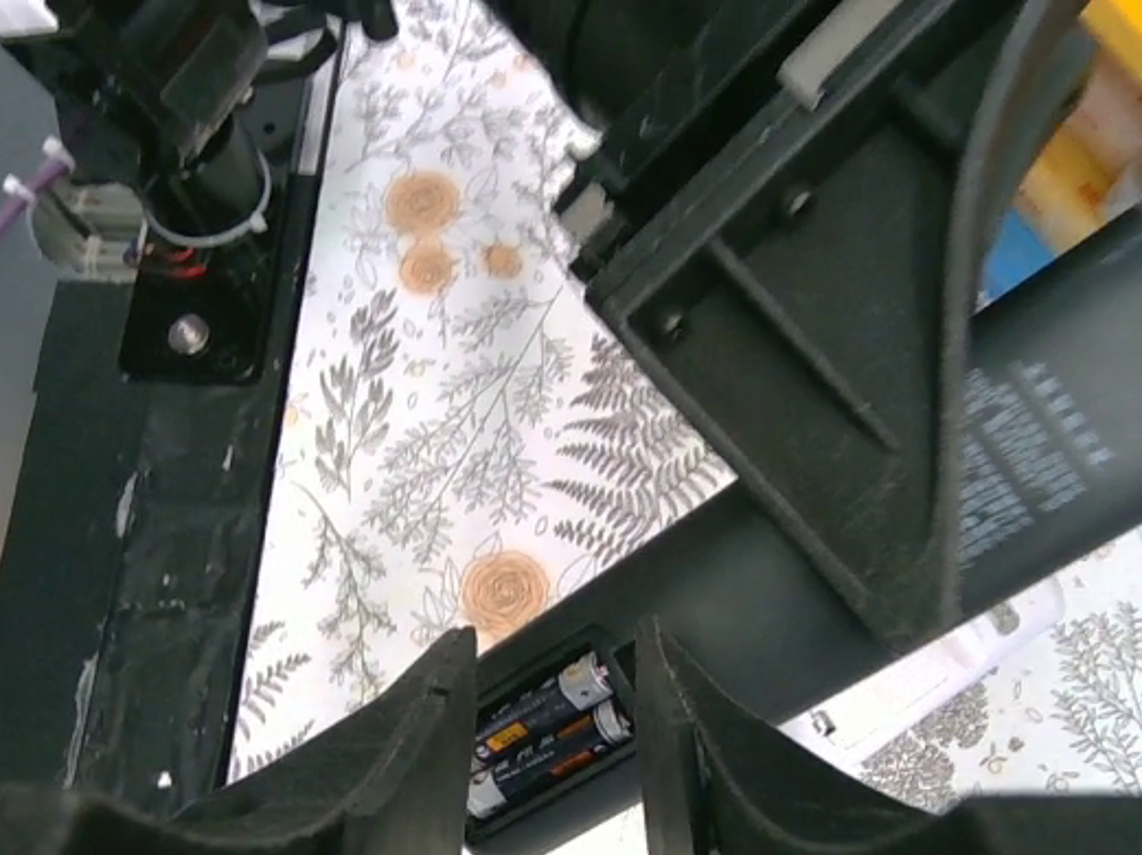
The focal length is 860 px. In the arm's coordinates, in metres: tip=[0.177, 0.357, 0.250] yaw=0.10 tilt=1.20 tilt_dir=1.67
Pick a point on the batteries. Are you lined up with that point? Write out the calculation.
Batteries: pixel (555, 742)
Going straight down, the gripper lands at: (557, 675)
Gap right in the image ≈ 0.000 m
Gap up in the image ≈ -0.012 m
Image right, in the arm's axes = (cos(yaw), sin(yaw)) = (cos(0.10), sin(0.10)) = (0.995, 0.100)
Image up, in the arm's axes = (-sin(yaw), cos(yaw)) = (-0.100, 0.995)
Move = gap right * image right + gap up * image up = 0.000 * (0.995, 0.100) + (-0.012) * (-0.100, 0.995) = (0.001, -0.012) m
Target = tip + move = (0.177, 0.357) + (0.001, -0.012) = (0.178, 0.345) m
Length of the move = sqrt(0.001^2 + (-0.012)^2) = 0.012 m
Lined up (within 0.02 m)? 0.012 < 0.02, so yes
